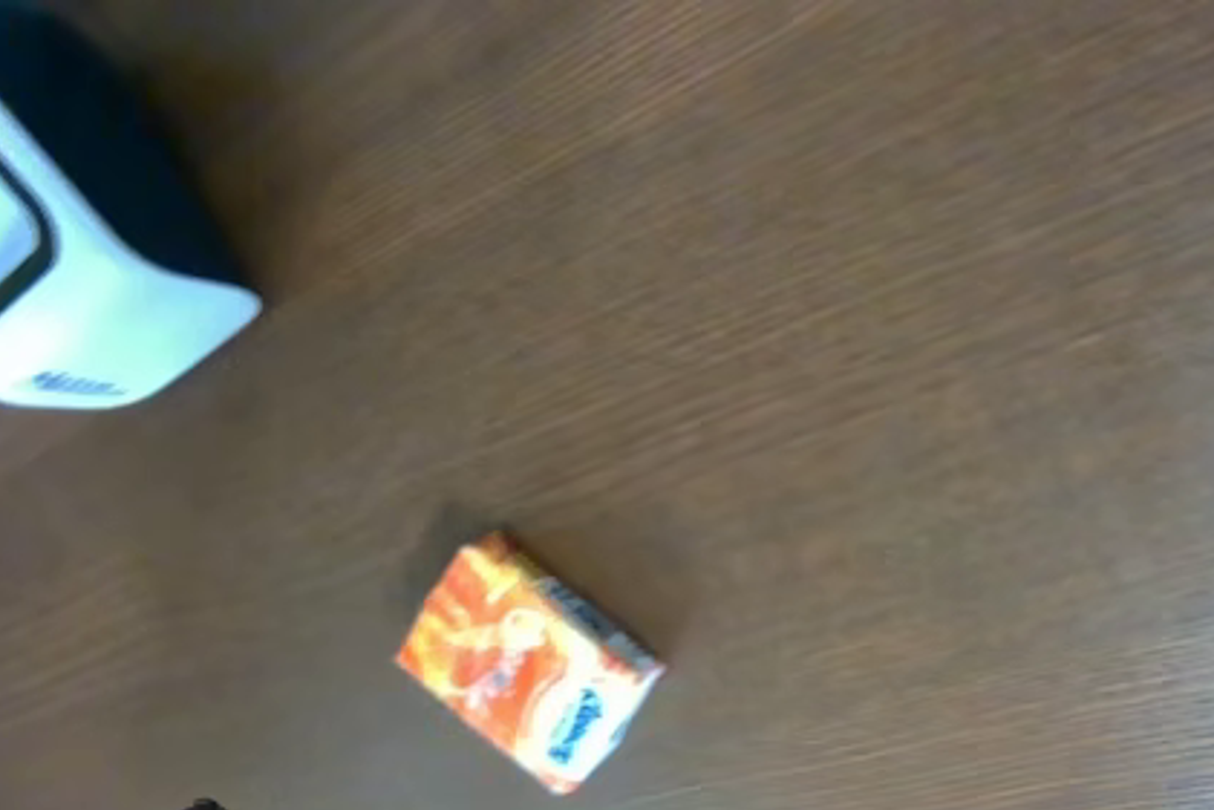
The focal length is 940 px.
Input: Do you know how wide the orange-and-white box is?
A) 1.7 cm B) 7.8 cm C) 3.7 cm
Output: B
